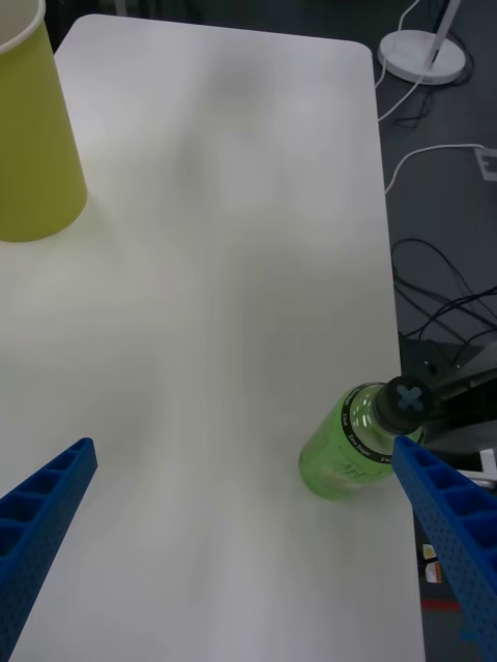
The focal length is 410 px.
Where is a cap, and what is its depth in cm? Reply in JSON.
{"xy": [401, 405], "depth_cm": 23.2}
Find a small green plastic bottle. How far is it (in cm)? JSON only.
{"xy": [357, 440], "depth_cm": 26.4}
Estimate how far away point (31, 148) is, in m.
0.437
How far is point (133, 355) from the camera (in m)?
0.468
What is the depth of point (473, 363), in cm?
70.7
